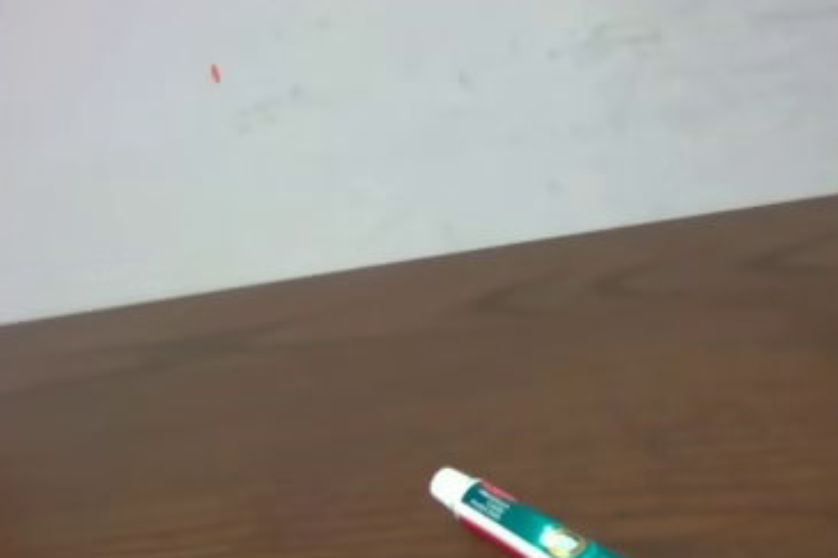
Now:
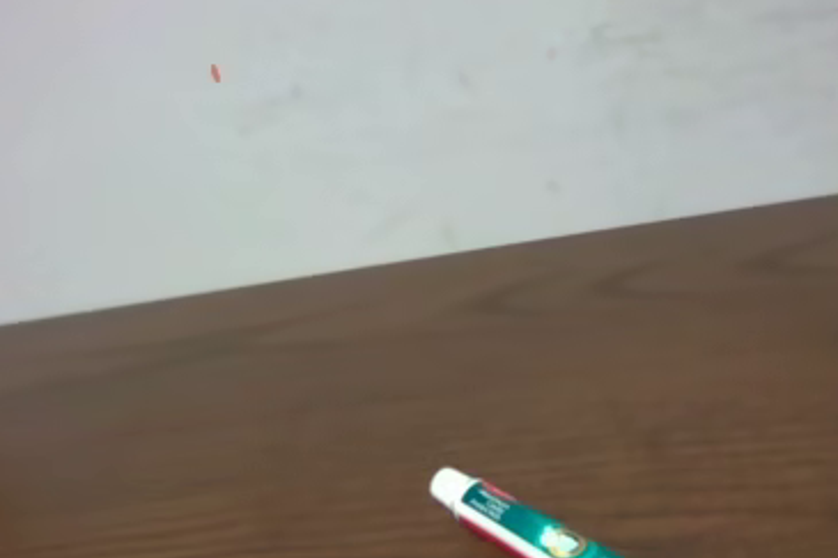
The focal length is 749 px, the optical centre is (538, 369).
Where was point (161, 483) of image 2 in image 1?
[161, 483]
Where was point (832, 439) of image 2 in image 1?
[831, 440]
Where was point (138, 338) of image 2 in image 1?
[138, 338]
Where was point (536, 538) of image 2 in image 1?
[536, 538]
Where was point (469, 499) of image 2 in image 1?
[469, 499]
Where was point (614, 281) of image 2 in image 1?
[613, 281]
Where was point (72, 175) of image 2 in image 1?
[71, 175]
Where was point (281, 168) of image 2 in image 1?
[280, 168]
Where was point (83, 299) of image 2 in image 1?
[83, 299]
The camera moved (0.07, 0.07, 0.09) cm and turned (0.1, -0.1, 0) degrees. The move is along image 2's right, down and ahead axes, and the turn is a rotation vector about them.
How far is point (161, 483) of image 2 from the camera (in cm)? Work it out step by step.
Match in image 1: (161, 483)
Lens distortion: small
Without the rotation = (161, 483) rotated by (-0.1, 0.1, 0) degrees = (163, 484)
Parallax in x = 163 - 161 = 2 px, too small to triangulate
Depth ≈ 41.5 cm
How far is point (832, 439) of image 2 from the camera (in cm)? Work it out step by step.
Match in image 1: (831, 440)
Lens distortion: small
Without the rotation = (831, 440) rotated by (-0.1, 0.1, 0) degrees = (833, 441)
Parallax in y = 441 - 439 = 2 px, too small to triangulate
Depth ≈ 36.1 cm
